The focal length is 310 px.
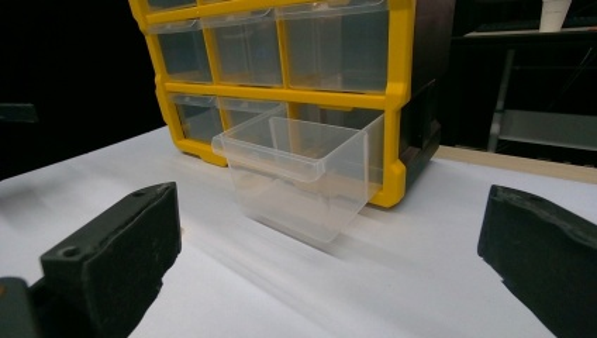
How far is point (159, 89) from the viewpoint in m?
0.48

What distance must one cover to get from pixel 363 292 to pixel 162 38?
0.43 metres

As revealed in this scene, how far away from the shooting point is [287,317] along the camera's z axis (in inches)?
8.54

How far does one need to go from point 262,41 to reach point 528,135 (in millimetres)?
1451

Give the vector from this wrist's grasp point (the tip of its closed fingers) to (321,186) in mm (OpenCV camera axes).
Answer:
(9, 7, 115)

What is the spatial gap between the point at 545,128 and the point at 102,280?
1.66 meters

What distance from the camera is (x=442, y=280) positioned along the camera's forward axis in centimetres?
23.0

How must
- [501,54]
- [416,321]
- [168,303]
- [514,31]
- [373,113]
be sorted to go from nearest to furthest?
[416,321], [168,303], [373,113], [514,31], [501,54]

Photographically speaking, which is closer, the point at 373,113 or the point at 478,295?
the point at 478,295

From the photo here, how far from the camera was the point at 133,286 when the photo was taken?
68mm

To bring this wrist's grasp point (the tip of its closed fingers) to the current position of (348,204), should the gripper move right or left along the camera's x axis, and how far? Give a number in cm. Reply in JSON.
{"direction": "right", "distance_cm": 3.5}

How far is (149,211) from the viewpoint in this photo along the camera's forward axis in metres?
0.07

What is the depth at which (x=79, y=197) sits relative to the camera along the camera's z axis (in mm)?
423

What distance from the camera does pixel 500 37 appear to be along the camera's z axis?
968mm

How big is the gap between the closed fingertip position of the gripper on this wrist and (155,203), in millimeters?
57

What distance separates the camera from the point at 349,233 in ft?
0.96

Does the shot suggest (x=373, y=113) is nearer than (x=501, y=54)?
Yes

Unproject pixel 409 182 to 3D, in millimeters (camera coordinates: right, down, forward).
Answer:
(116, 14, 321)

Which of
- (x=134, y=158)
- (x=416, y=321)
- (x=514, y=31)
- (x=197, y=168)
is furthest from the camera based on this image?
(x=514, y=31)

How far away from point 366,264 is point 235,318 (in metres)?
0.11

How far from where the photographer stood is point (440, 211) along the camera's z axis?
306mm

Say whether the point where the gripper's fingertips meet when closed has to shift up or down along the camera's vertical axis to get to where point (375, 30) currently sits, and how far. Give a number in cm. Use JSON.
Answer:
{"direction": "up", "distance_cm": 12.5}

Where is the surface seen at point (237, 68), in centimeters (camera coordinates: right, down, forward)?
(-7.5, -12.4, 37.6)

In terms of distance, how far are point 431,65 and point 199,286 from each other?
301 millimetres

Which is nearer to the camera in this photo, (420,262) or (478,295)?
(478,295)

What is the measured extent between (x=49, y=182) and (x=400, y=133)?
21.01 inches

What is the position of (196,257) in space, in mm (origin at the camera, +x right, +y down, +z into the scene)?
(-95, 83, 286)
